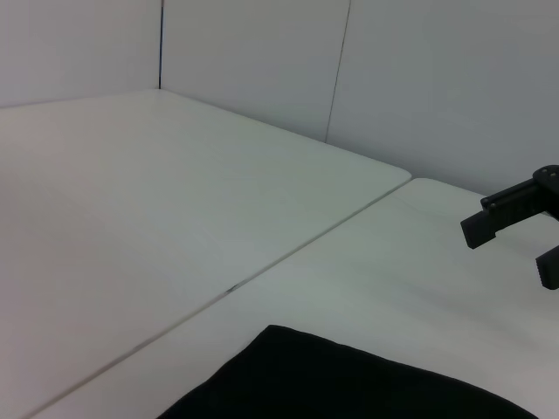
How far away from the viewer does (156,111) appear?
97.1cm

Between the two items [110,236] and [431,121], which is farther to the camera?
[431,121]

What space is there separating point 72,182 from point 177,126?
29.3 centimetres

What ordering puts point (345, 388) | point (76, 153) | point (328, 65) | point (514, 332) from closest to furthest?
point (345, 388) → point (514, 332) → point (76, 153) → point (328, 65)

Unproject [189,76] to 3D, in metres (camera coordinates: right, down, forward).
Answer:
(-0.168, -0.275, 1.072)

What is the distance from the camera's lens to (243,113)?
103.8cm

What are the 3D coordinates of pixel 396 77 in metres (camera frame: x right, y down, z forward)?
(0.196, -0.218, 0.857)

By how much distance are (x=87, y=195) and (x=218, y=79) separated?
491 millimetres

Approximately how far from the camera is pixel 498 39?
0.76 metres

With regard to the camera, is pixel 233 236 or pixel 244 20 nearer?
pixel 233 236

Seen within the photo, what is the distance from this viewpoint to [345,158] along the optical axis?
88.5cm

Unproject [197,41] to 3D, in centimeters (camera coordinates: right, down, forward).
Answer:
(-14.6, -33.2, 103.4)

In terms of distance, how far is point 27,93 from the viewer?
0.89m

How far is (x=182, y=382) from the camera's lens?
0.38 meters

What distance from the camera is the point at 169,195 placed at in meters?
0.66

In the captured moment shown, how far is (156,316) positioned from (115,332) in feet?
0.12

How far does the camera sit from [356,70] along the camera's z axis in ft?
2.92

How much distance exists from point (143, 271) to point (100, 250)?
55 millimetres

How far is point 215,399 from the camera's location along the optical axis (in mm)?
360

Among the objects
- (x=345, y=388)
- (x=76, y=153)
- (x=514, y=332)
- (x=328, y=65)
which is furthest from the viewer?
(x=328, y=65)

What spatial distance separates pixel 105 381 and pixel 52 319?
83 millimetres

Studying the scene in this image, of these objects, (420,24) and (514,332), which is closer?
(514,332)

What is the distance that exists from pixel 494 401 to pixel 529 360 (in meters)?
0.09
